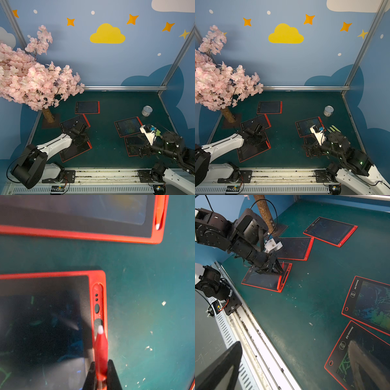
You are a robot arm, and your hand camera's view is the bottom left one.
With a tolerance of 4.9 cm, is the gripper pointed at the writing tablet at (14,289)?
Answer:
No.
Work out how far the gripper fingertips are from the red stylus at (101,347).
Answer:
Looks like 2.3 cm.
